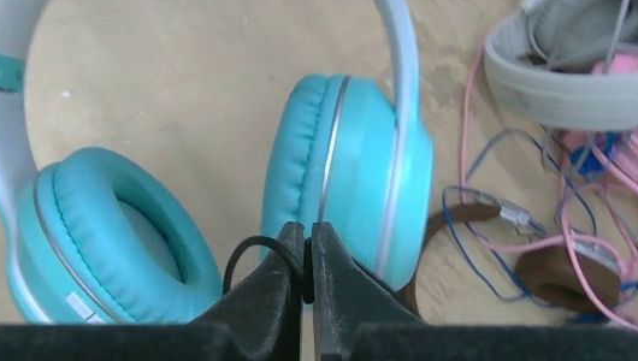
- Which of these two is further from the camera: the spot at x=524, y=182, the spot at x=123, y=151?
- the spot at x=524, y=182
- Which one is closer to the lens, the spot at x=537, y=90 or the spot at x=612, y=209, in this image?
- the spot at x=537, y=90
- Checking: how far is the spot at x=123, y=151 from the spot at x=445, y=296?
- 28.3 cm
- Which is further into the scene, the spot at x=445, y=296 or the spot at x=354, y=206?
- the spot at x=445, y=296
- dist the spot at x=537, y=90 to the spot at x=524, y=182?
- 11.8 cm
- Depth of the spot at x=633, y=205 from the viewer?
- 52.9 cm
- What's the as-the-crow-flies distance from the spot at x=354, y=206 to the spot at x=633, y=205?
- 47.4 cm
